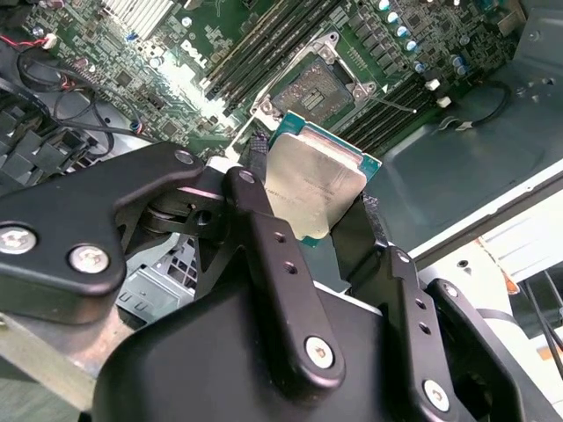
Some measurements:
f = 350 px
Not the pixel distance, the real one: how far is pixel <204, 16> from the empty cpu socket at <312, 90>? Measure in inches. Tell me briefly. Approximately 4.4 inches.
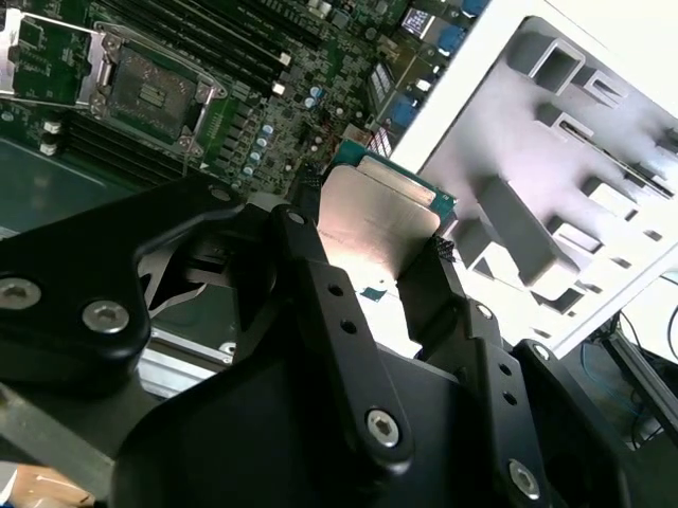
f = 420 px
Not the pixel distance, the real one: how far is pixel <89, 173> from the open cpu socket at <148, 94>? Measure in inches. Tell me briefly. Approximately 3.7 inches.
